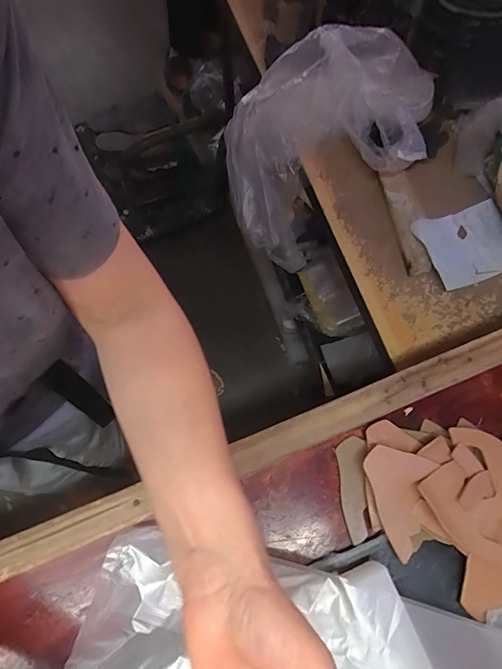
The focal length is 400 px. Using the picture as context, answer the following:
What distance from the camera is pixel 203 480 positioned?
0.24m

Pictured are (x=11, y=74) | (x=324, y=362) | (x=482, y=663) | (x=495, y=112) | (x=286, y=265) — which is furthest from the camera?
(x=324, y=362)

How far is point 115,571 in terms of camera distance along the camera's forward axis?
0.34 metres

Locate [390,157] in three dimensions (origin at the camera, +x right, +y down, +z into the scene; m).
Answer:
(0.224, -0.285, 0.648)

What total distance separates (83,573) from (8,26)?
1.314 ft

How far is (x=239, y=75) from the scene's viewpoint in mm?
1395

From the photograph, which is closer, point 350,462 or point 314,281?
point 350,462

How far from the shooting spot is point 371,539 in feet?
1.21

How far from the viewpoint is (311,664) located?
18.1cm

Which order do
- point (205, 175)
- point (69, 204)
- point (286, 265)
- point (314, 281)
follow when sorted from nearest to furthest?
point (69, 204)
point (286, 265)
point (314, 281)
point (205, 175)

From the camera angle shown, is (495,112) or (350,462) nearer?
(350,462)

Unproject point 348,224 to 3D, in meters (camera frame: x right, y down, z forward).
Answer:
(0.166, -0.187, 0.689)

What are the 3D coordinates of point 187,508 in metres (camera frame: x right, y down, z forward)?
(-0.037, 0.102, 0.236)

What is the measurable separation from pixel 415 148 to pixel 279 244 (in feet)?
0.92

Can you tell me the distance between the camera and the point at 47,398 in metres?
0.46

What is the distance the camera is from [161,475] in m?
0.25

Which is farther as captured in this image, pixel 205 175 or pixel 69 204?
pixel 205 175

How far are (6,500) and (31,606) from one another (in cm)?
96.1

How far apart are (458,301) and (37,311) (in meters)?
0.59

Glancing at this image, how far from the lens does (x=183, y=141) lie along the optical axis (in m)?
1.59

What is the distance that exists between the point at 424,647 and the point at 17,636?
1.114ft

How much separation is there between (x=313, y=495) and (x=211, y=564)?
20.2 cm

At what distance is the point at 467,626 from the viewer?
1.037 ft
